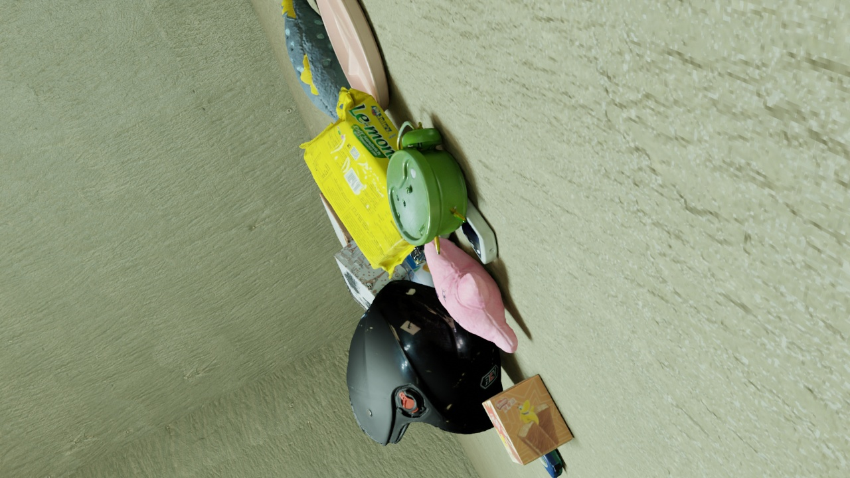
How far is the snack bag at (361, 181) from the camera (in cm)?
87.0
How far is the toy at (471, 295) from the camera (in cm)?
82.4
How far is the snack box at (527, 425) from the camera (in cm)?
84.4
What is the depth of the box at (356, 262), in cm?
119.2
